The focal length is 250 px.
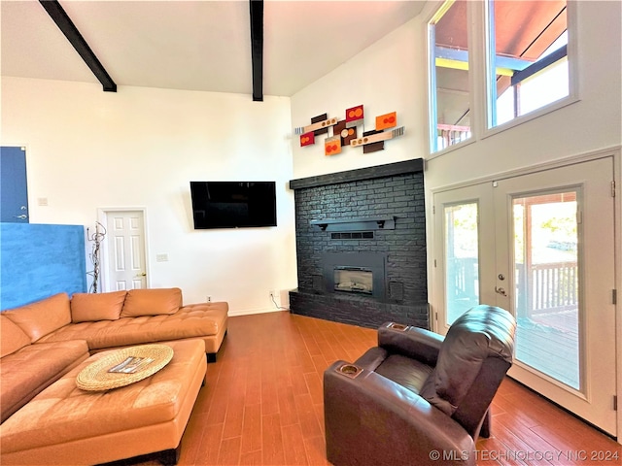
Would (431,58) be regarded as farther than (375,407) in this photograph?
Yes

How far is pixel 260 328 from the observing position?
12.6 feet

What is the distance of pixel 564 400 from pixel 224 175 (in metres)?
4.95

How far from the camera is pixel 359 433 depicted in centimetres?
135

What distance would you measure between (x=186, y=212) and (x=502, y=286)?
181 inches

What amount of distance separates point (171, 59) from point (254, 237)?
3.01 metres

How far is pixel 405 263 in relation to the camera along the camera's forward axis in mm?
3557

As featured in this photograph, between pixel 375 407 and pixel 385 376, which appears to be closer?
pixel 375 407

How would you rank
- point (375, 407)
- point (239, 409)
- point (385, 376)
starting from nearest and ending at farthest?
point (375, 407)
point (385, 376)
point (239, 409)

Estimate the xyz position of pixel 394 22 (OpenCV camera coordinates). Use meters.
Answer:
(1.12, -2.82, 3.39)

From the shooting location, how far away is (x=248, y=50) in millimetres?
3729

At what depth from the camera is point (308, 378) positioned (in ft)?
8.05

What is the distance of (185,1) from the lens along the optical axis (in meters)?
2.94

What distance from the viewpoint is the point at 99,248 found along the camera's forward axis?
164 inches

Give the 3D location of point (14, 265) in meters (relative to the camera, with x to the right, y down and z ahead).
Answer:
(-3.20, 0.35, 2.72)

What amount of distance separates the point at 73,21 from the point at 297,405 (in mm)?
5027

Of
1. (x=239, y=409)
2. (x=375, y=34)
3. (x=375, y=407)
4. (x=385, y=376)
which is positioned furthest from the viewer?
(x=375, y=34)

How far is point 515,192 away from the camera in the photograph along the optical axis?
219 cm

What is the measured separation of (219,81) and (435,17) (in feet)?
10.9

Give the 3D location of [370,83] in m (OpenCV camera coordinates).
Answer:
(0.89, -2.23, 3.78)

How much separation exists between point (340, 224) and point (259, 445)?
2.99 metres

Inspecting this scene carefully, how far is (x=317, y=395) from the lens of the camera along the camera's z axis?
218 cm

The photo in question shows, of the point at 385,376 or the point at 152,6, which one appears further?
the point at 152,6
